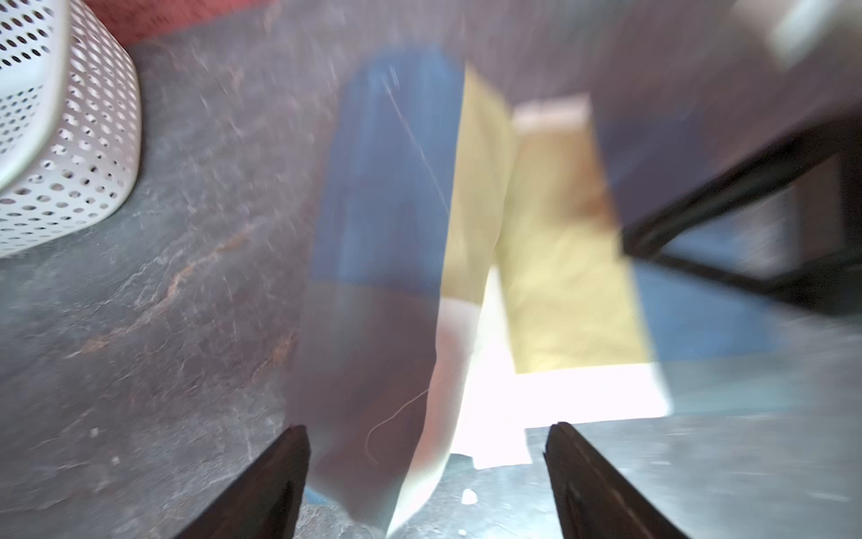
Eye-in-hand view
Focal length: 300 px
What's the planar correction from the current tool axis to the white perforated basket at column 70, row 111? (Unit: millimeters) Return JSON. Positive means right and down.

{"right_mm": -264, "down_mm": -84}

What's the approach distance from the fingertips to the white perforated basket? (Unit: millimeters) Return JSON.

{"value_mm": 184}

